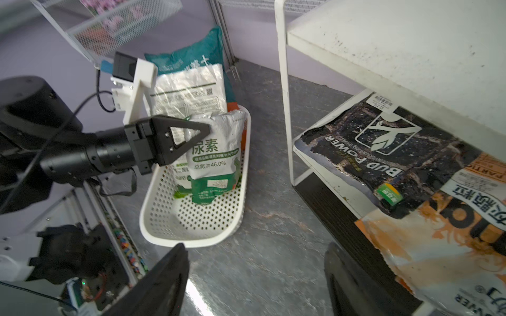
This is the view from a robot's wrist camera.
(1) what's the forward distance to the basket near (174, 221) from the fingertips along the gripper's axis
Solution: 27.4 cm
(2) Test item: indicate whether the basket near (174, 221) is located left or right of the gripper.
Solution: Left
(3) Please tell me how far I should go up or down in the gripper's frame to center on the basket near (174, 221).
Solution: 26.3 cm down
